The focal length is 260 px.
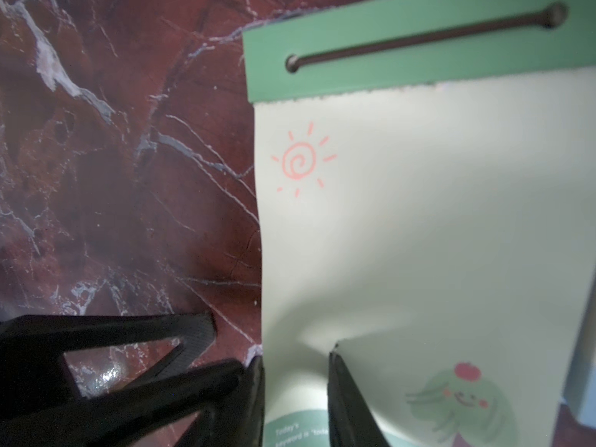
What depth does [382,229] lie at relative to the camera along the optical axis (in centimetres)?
8.0

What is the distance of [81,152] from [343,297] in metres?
0.163

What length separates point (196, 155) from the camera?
11.7 cm

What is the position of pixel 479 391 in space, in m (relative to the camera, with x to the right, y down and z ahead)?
(0.054, 0.047, 0.079)

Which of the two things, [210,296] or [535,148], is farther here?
[210,296]

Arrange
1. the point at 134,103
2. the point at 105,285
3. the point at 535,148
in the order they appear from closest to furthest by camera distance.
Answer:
the point at 535,148 → the point at 134,103 → the point at 105,285

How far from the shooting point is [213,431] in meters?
0.063

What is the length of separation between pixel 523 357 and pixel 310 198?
0.074 m

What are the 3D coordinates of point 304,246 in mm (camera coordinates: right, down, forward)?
(2, 7, 92)

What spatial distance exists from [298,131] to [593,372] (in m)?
0.100

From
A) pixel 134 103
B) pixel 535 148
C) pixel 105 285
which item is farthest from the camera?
pixel 105 285

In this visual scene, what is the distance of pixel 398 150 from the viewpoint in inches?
2.94

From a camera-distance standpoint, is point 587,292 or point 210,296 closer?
point 587,292

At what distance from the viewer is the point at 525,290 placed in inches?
2.75

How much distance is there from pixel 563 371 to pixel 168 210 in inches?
6.14

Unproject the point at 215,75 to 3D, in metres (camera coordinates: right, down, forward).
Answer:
(-0.034, -0.056, 0.105)

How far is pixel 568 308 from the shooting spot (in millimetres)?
67

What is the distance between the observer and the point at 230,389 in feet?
0.295

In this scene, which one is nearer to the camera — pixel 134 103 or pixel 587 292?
pixel 587 292

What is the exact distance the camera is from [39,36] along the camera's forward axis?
139mm

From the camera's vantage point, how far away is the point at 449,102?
68 mm

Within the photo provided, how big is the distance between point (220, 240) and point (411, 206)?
85 millimetres

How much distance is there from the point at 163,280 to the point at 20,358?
6.0cm
